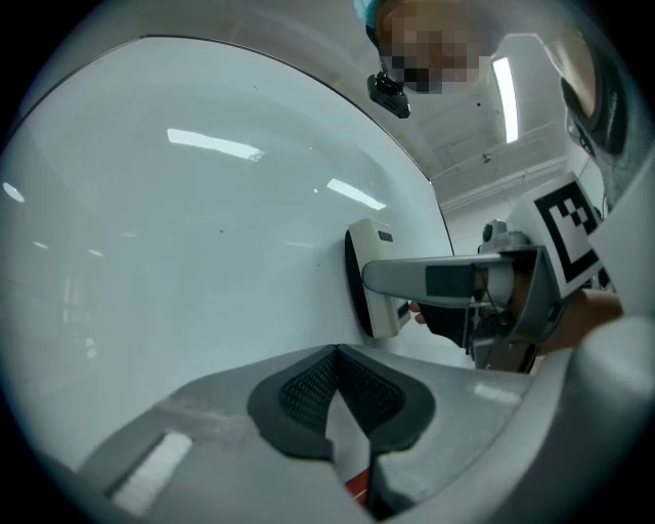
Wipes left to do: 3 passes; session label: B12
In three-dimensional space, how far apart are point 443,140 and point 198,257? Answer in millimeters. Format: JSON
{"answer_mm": 3399}

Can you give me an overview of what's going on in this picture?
A fisheye camera looks past dark gripper fingers at a large, glossy white surface that reflects the ceiling lights. On the right, another gripper device with a black-and-white marker is at a pale block with a dark pad. A person with a blurred face is at the top of the view.

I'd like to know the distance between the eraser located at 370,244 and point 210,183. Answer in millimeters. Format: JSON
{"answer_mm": 158}

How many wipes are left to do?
There are 3 passes left to do.

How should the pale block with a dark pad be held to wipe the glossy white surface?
By its pale body, dark pad facing the surface

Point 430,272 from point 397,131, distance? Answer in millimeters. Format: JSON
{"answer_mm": 2934}

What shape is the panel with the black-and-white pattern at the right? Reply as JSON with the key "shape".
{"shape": "square"}

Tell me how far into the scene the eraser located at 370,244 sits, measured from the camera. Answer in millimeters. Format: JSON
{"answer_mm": 152}

